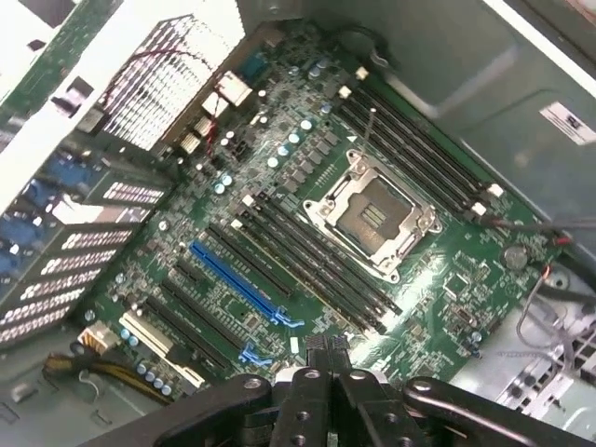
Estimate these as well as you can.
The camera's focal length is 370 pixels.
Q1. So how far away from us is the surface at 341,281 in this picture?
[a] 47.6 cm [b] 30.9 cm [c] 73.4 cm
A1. b

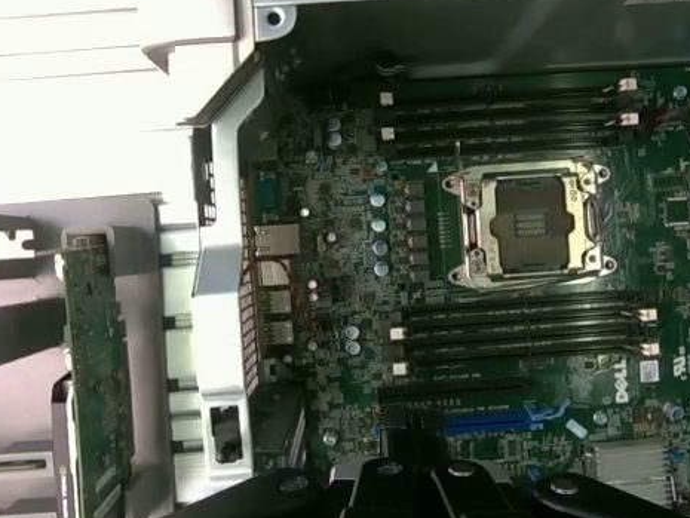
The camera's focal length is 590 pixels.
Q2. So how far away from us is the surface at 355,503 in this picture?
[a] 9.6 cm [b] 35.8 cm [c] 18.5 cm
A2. a

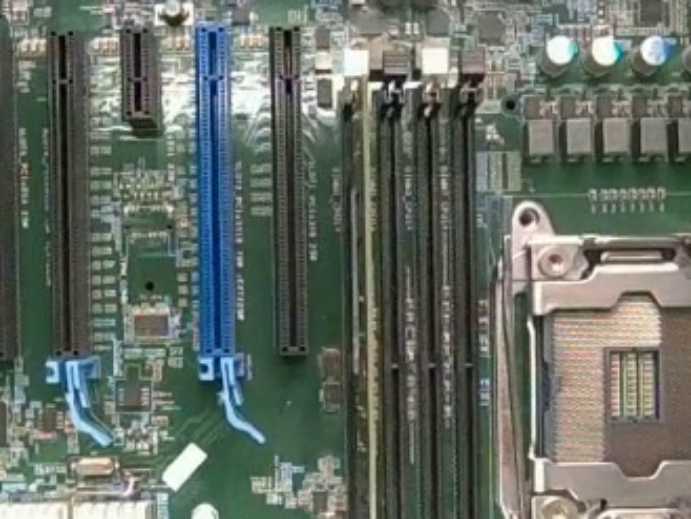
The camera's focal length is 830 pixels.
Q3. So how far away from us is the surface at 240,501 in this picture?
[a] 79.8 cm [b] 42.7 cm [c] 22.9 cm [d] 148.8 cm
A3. c

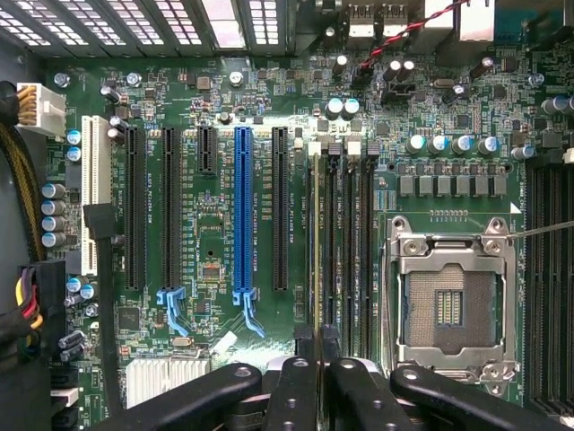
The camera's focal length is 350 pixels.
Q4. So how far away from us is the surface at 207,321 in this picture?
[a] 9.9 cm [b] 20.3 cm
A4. b

